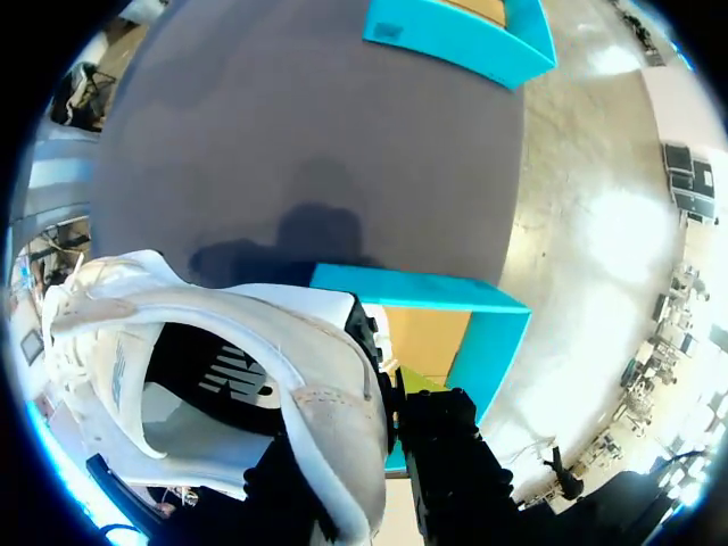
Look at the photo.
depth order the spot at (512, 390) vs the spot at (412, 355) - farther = the spot at (512, 390)
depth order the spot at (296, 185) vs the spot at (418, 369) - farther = the spot at (418, 369)
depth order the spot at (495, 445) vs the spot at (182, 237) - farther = the spot at (495, 445)
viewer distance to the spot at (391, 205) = 35.8 cm
